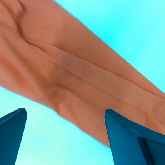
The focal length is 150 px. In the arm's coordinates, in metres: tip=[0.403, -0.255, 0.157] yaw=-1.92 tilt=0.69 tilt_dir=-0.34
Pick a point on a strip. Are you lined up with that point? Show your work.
Strip: pixel (65, 65)
Where the gripper would land if lowered straight down: (69, 90)
Gap right in the image ≈ -0.007 m
Gap up in the image ≈ 0.045 m
Image right, in the arm's axes = (cos(yaw), sin(yaw)) = (cos(-1.92), sin(-1.92)) = (-0.342, -0.940)
Image up, in the arm's axes = (-sin(yaw), cos(yaw)) = (0.940, -0.342)
Move = gap right × image right + gap up × image up = -0.007 × (-0.342, -0.940) + 0.045 × (0.940, -0.342) = (0.045, -0.009) m
Target = tip + move = (0.403, -0.255) + (0.045, -0.009) = (0.448, -0.264) m
Distance to move = √(0.045² + (-0.009)²) = 0.046 m
Lined up (within 0.02 m)? 0.046 ≥ 0.02, so no
